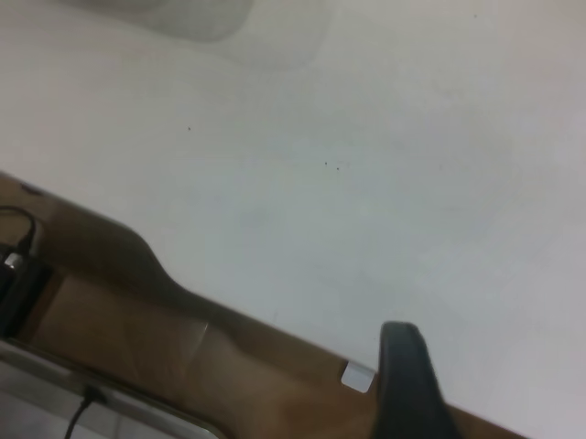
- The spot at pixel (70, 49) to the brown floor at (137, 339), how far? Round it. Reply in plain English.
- Straight-line distance, the spot at pixel (70, 49) to the brown floor at (137, 339): 96 centimetres.
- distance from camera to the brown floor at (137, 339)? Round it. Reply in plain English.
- The estimated depth of the brown floor at (137, 339) from the camera is 128 centimetres.
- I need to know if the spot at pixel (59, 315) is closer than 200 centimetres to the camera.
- Yes
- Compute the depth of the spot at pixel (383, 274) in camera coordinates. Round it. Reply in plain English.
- The spot at pixel (383, 274) lies at roughly 40 centimetres from the camera.
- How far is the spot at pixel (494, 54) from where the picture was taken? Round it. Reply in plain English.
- The z-distance from the camera to the spot at pixel (494, 54) is 45 centimetres.
